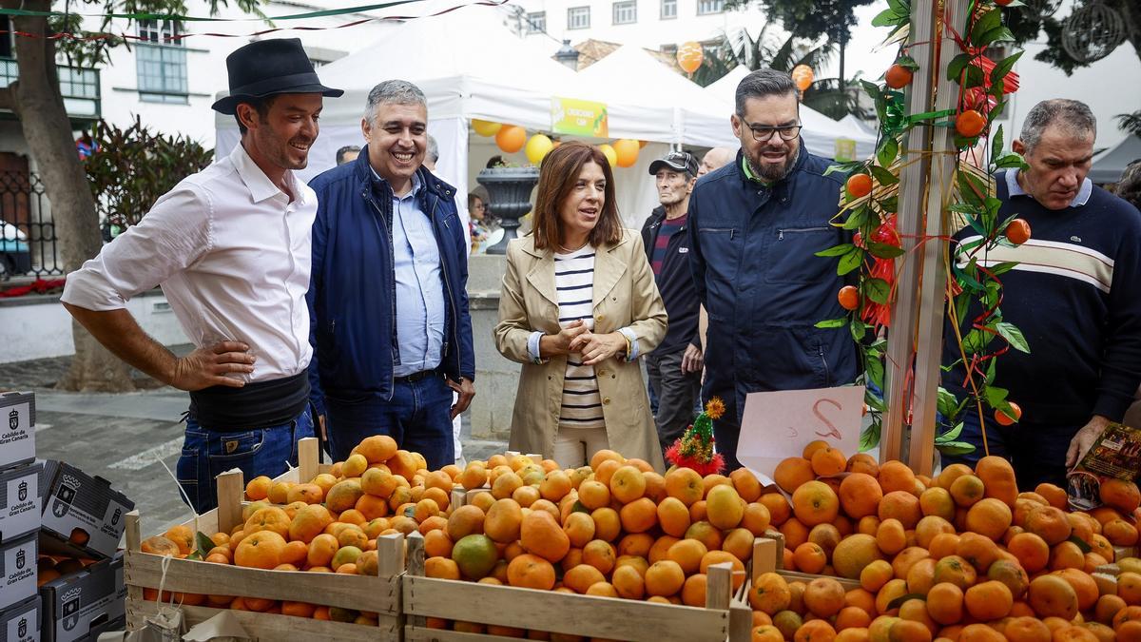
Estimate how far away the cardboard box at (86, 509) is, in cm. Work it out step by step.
Edge pixels: (69, 464), (69, 553)
True span ≈ 23.7 cm
Span in the image = 553 - 464 = 89 px
Focal length ≈ 910 px
Distance from the camera = focal length * true span / span in the image = 910 * 23.7 / 89 = 242.3 cm
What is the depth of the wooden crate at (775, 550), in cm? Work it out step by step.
Edge pixels: (749, 573), (856, 580)
True span ≈ 21.4 cm
Span in the image = sqrt((856 - 749)^2 + (580 - 573)^2) = 107 px
Distance from the camera = focal length * true span / span in the image = 910 * 21.4 / 107 = 182.0 cm
